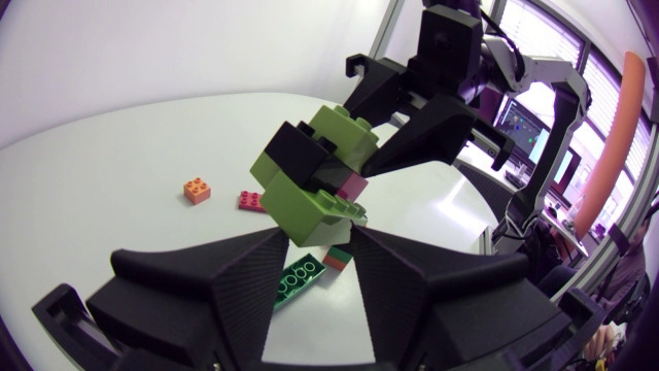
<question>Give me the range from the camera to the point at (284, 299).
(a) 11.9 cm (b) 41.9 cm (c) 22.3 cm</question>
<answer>(c) 22.3 cm</answer>
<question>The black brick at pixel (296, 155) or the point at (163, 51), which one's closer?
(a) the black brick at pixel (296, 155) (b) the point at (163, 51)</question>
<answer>(a) the black brick at pixel (296, 155)</answer>
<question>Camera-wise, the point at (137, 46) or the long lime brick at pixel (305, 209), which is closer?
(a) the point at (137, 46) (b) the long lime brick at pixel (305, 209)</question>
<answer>(b) the long lime brick at pixel (305, 209)</answer>
